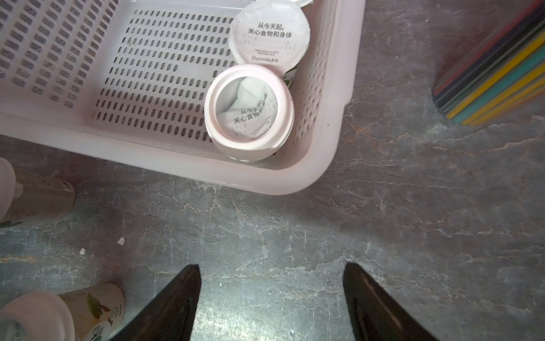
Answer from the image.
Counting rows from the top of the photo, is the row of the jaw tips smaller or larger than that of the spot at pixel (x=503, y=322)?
The row number is smaller for the jaw tips.
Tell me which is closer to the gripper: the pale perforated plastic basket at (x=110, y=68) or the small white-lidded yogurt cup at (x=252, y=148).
The answer is the small white-lidded yogurt cup.
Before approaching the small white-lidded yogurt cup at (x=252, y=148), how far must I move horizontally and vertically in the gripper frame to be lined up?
Shift 0.013 m to the left and 0.038 m up.
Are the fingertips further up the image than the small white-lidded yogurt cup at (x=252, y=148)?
No.
